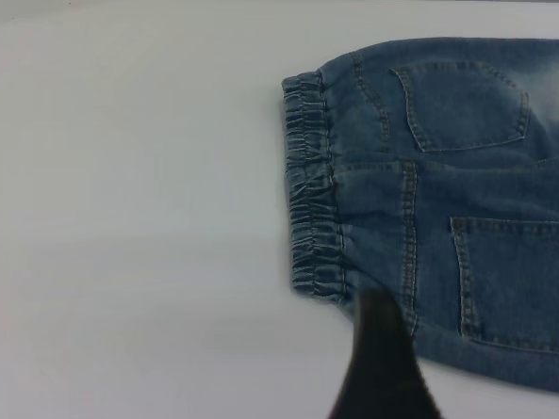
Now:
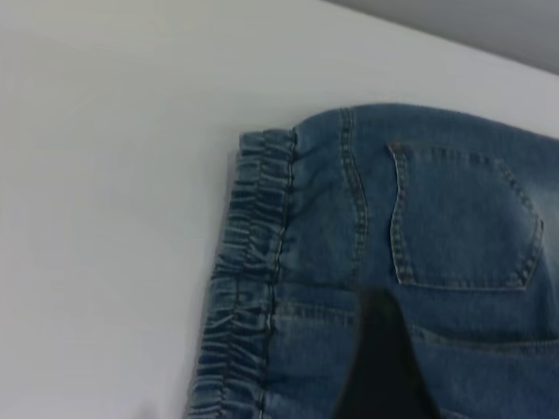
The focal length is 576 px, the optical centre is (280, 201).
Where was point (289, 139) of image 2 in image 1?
[316, 76]
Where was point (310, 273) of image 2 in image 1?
[353, 152]
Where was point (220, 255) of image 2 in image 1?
[288, 157]
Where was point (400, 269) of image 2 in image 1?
[421, 143]
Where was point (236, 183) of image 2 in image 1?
[286, 111]
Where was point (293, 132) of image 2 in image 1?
[318, 71]
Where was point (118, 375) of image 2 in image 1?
[240, 238]
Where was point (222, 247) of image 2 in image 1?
[288, 152]
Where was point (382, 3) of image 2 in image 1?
out of view
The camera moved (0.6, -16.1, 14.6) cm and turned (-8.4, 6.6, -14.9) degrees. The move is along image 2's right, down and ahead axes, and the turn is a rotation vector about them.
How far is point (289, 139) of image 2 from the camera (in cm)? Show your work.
Match in image 1: (316, 76)
Lens distortion: small
Without the rotation = (316, 76) rotated by (8.4, -6.6, 14.9) degrees = (294, -9)
Shift in y = -9 − 139 = -148 px
Pixels from centre = -9 − 201 = -210 px
Depth = (focal length × move down − pixels from centre × move ahead) / shift = (576 × (-16.1) − (-210) × 14.6) / (-148) = (-9273.6 − (-3066)) / (-148) = -6207.6 / (-148) = 41.9 cm
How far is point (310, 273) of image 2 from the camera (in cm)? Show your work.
Match in image 1: (353, 152)
Lens distortion: small
Without the rotation = (353, 152) rotated by (8.4, -6.6, 14.9) degrees = (309, 79)
Shift in y = 79 − 273 = -194 px
Pixels from centre = 79 − 201 = -122 px
Depth = (focal length × move down − pixels from centre × move ahead) / shift = (576 × (-16.1) − (-122) × 14.6) / (-194) = (-9273.6 − (-1781.2)) / (-194) = -7492.4 / (-194) = 38.6 cm
